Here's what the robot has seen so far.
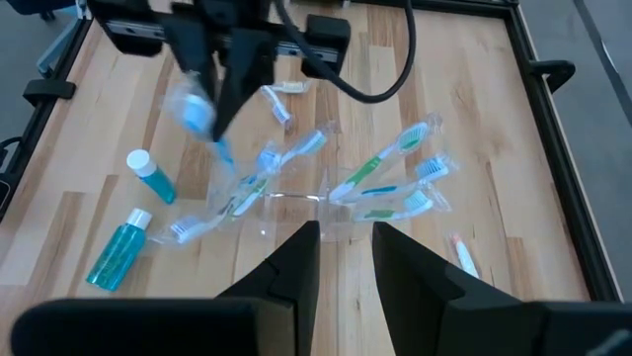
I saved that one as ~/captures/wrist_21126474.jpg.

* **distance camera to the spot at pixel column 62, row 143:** 414 mm.
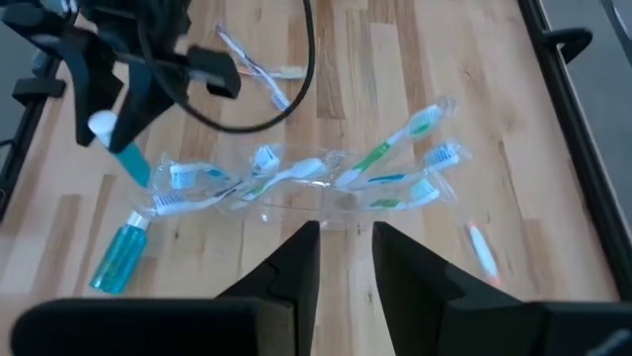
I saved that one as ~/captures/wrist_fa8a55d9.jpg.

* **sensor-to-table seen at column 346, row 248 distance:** 377 mm.
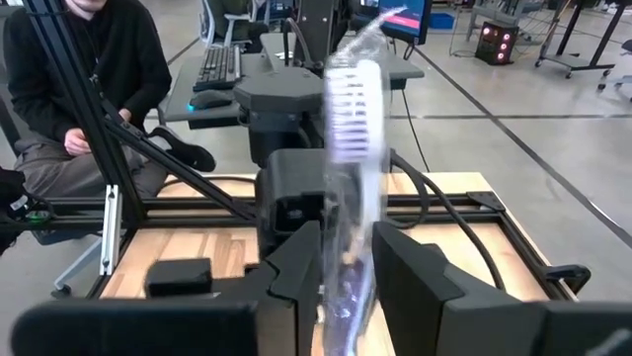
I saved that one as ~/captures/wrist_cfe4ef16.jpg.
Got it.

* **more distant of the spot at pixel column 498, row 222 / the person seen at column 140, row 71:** The person seen at column 140, row 71.
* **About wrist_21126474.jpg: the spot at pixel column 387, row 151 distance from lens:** 307 mm.
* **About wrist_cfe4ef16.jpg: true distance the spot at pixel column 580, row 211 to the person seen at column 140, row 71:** 2508 mm.
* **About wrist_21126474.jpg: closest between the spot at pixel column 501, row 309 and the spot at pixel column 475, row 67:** The spot at pixel column 501, row 309.
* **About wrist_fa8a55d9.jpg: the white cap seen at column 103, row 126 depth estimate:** 253 mm.
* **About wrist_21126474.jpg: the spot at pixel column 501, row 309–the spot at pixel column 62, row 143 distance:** 517 mm.
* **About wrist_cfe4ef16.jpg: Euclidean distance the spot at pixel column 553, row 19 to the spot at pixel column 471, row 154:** 3470 mm.
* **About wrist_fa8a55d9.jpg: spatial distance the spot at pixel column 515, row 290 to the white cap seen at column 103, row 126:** 453 mm.
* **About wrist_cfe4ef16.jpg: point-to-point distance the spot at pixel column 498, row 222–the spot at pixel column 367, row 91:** 656 mm.
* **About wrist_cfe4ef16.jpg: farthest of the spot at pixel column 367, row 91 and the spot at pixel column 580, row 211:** The spot at pixel column 580, row 211.
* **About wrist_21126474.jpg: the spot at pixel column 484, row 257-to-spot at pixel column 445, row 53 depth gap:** 145 mm.
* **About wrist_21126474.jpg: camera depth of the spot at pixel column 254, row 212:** 404 mm.
